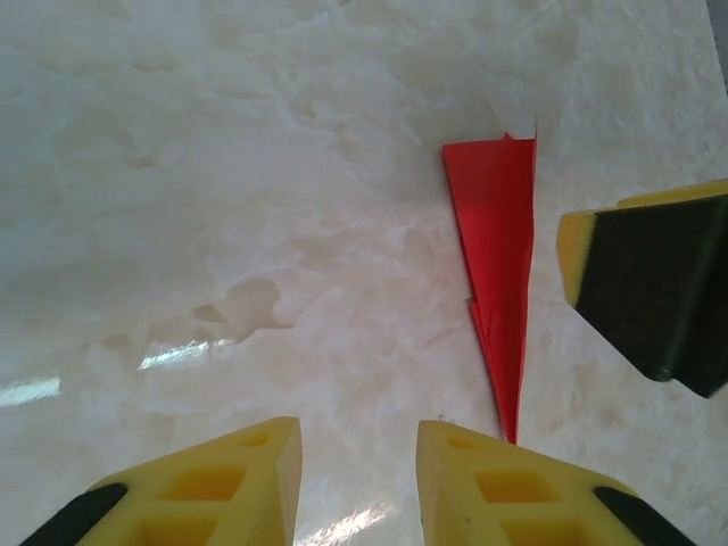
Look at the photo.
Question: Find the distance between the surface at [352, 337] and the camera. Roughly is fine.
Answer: 229 mm

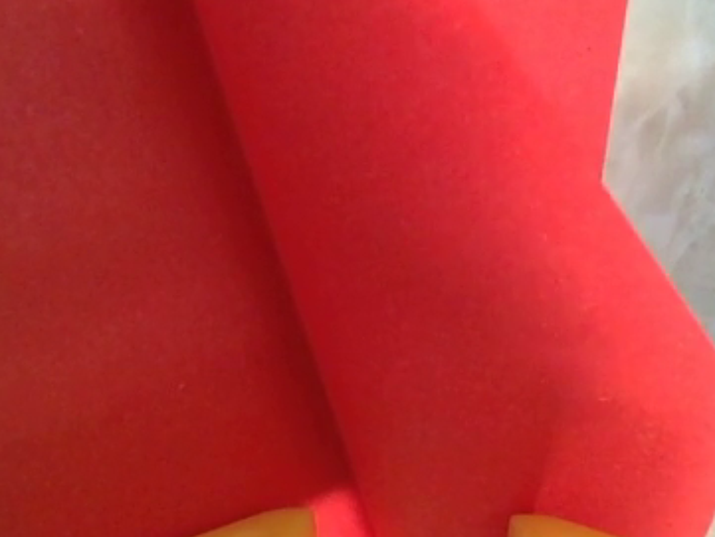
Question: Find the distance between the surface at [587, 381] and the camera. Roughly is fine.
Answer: 94 mm

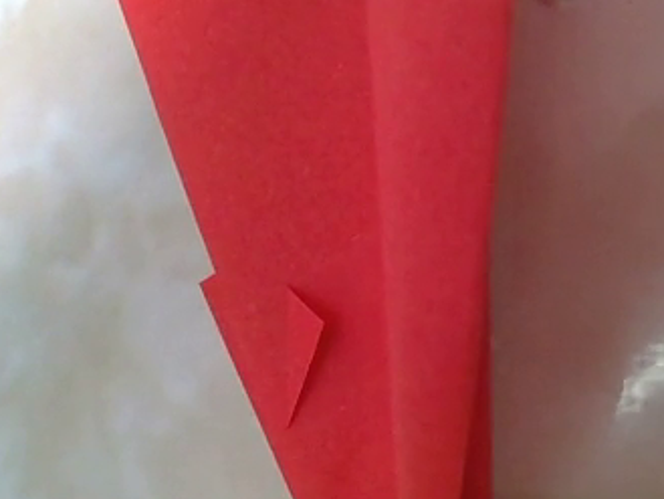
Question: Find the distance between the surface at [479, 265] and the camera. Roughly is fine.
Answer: 91 mm

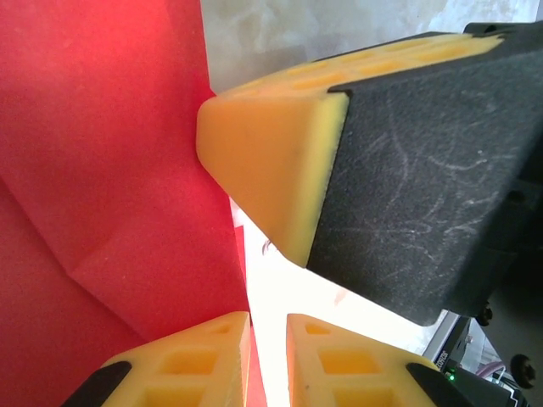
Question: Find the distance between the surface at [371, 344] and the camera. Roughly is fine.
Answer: 70 mm

